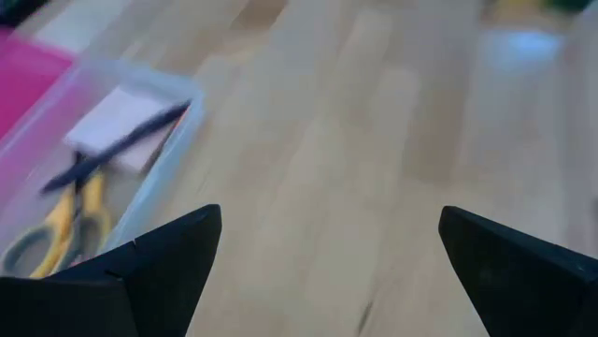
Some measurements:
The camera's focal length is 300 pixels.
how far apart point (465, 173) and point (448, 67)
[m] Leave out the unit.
0.138
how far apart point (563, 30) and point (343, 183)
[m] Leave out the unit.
0.368
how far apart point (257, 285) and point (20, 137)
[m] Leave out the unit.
0.238
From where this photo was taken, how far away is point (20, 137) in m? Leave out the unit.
0.255
